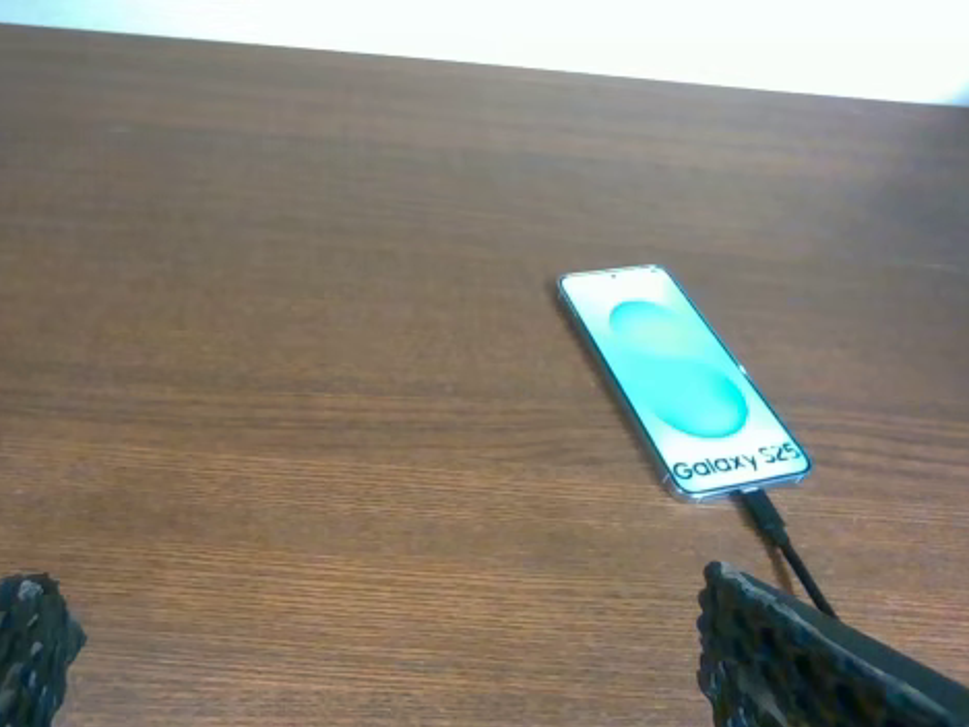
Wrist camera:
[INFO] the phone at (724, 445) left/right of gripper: right
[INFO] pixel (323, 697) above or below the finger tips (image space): below
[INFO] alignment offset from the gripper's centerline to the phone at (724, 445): right: 15 centimetres, then down: 9 centimetres
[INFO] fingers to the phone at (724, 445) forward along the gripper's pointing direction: 19 centimetres
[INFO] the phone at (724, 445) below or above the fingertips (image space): above
